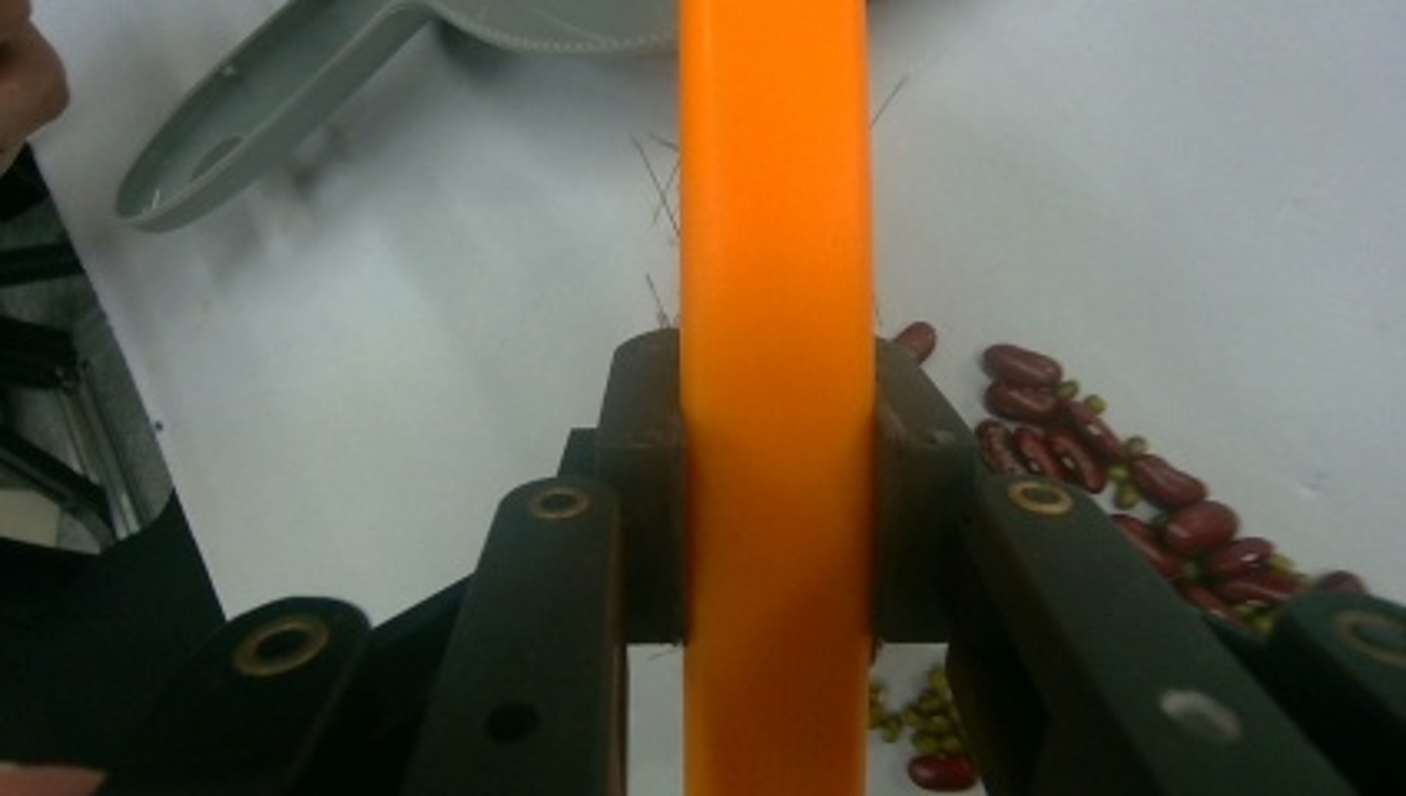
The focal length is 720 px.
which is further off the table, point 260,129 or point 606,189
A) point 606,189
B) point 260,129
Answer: B) point 260,129
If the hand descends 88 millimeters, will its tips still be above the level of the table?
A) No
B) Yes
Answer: A) No
